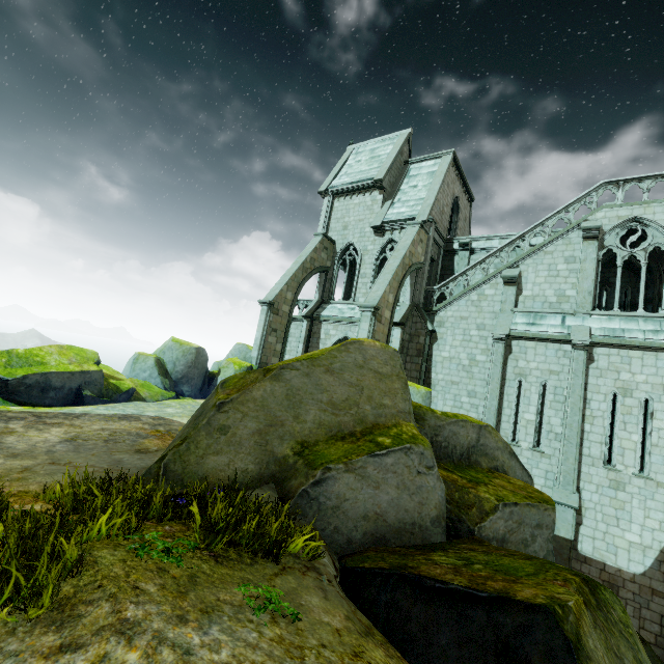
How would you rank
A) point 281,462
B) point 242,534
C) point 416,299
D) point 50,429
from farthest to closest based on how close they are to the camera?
point 416,299 > point 50,429 > point 281,462 > point 242,534

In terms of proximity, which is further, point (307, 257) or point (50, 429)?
point (307, 257)

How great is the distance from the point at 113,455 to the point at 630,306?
83.7ft

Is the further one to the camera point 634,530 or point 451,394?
point 451,394

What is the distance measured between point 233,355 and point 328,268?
359 inches

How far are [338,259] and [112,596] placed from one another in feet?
74.5

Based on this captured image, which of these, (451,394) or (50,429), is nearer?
(50,429)

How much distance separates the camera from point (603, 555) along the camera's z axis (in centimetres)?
1265

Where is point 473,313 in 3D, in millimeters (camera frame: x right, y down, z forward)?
(7825, -1003, 18344)

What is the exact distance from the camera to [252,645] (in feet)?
6.91

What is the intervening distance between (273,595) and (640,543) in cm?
1613

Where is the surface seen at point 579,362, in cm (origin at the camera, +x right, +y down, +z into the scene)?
(1045, 129, 1402)

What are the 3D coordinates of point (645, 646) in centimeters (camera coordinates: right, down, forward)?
(955, 958, 1010)

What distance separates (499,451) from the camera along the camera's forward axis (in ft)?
28.4

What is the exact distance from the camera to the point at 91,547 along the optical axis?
2.67m

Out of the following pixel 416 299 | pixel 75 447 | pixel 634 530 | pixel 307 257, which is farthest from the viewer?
pixel 307 257

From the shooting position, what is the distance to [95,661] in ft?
5.68

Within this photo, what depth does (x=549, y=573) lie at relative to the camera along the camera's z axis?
3.71m

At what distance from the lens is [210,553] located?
3.17 meters

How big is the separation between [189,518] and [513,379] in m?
15.8

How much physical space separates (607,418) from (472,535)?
11.8 metres

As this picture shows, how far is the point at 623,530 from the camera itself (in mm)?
12570

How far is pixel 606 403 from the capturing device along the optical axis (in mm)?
13688
